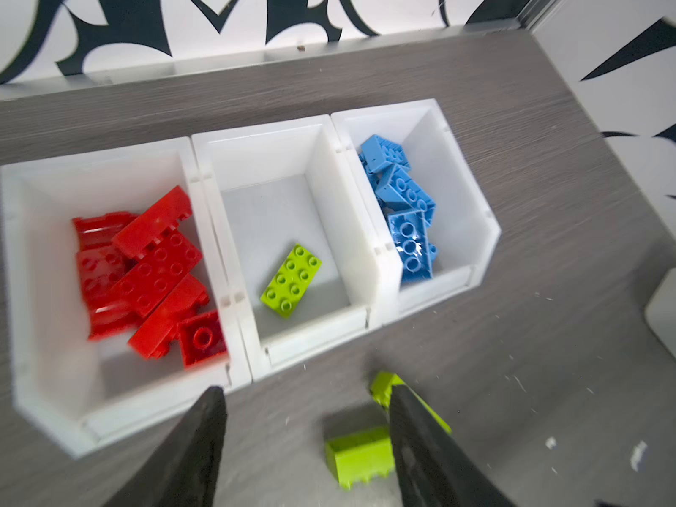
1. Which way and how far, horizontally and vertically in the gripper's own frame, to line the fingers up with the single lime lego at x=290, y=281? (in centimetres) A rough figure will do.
1cm left / 6cm down
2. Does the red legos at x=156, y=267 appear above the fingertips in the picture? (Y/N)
Y
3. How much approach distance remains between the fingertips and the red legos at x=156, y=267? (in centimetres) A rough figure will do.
13cm
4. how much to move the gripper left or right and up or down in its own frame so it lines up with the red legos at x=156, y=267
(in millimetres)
114mm left / 29mm down
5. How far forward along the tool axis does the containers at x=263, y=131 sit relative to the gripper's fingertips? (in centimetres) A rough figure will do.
18cm
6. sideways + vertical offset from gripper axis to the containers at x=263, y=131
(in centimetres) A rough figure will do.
3cm left / 6cm up
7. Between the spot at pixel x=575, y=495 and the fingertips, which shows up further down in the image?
the spot at pixel x=575, y=495
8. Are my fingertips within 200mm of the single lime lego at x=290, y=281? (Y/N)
Y
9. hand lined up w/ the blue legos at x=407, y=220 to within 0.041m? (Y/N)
N
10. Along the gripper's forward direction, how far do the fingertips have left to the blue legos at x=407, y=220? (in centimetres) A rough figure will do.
18cm
